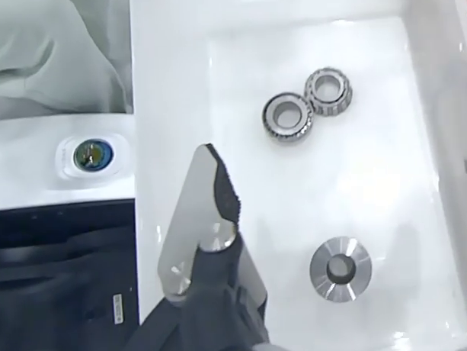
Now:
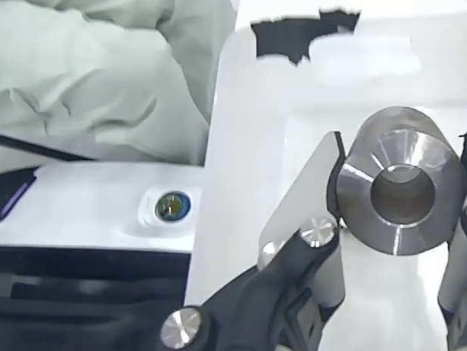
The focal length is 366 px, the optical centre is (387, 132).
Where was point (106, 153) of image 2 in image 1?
[3, 111]
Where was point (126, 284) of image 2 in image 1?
[56, 243]
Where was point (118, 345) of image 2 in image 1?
[61, 301]
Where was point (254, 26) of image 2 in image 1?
out of view
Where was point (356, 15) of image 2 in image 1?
out of view
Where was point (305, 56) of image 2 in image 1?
out of view
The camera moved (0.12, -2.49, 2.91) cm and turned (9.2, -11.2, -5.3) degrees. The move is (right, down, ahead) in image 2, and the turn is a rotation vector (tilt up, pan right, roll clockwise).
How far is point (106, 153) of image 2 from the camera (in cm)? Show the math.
Match in image 1: (3, 111)
Lens distortion: too large to triangulate
Depth by eye ~ 57.6 cm
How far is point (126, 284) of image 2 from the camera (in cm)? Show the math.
Match in image 1: (56, 243)
Lens distortion: too large to triangulate
Depth by eye ~ 57.6 cm
